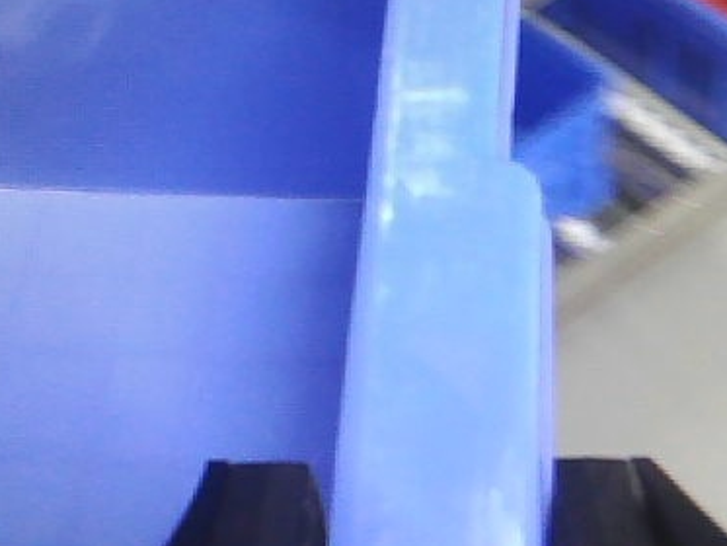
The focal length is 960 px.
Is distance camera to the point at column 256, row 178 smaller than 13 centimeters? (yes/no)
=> no
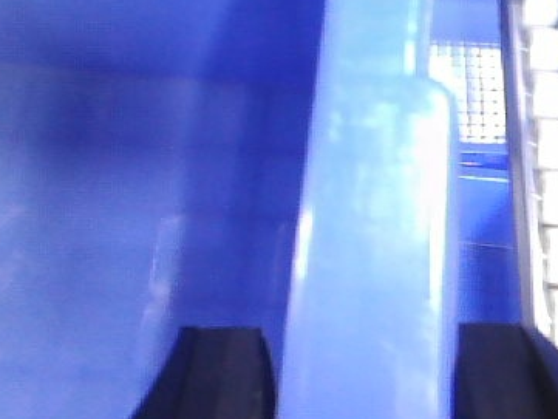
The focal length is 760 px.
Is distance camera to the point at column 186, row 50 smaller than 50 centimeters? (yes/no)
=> yes
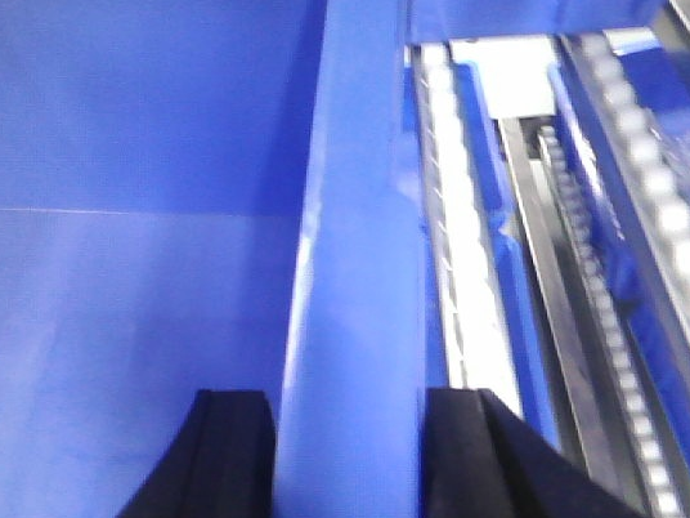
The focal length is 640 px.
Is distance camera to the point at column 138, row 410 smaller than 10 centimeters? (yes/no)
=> no
